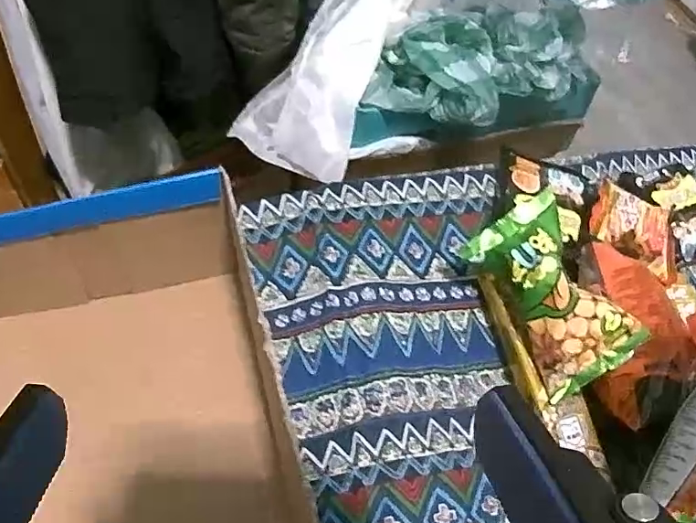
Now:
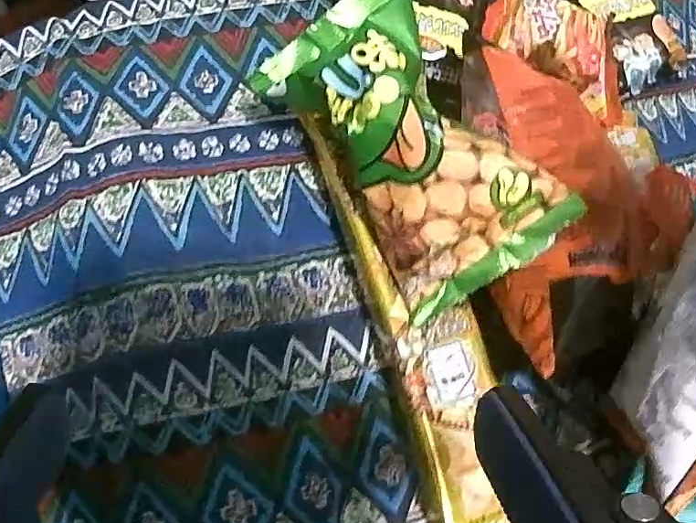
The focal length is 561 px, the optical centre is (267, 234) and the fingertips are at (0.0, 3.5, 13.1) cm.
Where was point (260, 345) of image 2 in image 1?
[457, 418]
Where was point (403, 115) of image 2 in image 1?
[558, 279]
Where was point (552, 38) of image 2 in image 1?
[633, 228]
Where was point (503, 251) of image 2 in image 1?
[603, 360]
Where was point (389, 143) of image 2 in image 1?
[547, 295]
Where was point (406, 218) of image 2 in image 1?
[553, 338]
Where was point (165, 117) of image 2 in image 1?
[392, 272]
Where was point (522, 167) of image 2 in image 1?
[618, 311]
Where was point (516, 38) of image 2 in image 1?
[611, 228]
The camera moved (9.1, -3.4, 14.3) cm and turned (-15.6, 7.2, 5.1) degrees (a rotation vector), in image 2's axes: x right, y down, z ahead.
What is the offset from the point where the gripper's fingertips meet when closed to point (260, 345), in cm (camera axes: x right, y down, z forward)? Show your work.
In image 1: (457, 418)
Lens distortion: too large to triangulate
Depth: about 23.5 cm
Right of the camera = (x - centre x) * depth / focal length = (260 - 267) * 23.5 / 561 = -0.3 cm
Down from the camera = (y - centre y) * depth / focal length = (345 - 234) * 23.5 / 561 = 4.6 cm
Offset = (right, down, depth) - fingertips = (-0.3, 4.6, 23.5) - (0.0, 3.5, 13.1) = (-0.3, 1.1, 10.4) cm
Between the fingers? no
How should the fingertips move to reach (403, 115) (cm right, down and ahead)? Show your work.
In image 1: (558, 279)
Lens distortion: too large to triangulate
Depth: about 19.4 cm
Right of the camera: about 4.9 cm
Down from the camera: about -4.3 cm
Offset = (right, down, depth) - fingertips = (4.9, -4.3, 19.4) - (0.0, 3.5, 13.1) = (4.9, -7.8, 6.3) cm
Between the fingers? no
